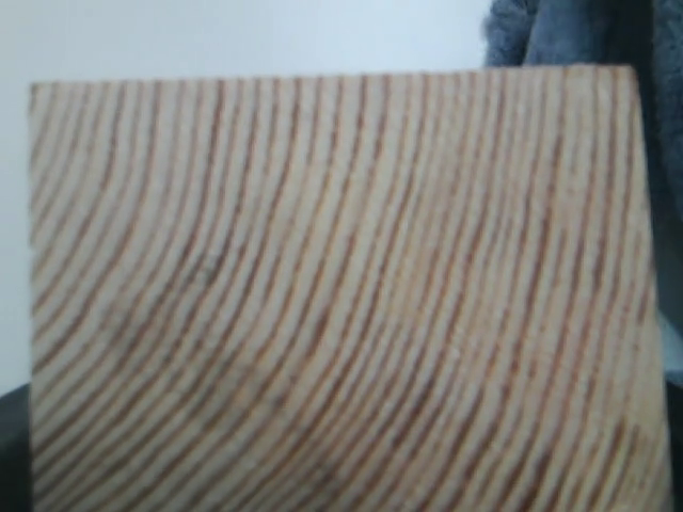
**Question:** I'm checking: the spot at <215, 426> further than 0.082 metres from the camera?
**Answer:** no

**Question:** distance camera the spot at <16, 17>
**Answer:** approx. 0.184 metres

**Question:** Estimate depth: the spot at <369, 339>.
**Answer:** approx. 0.066 metres

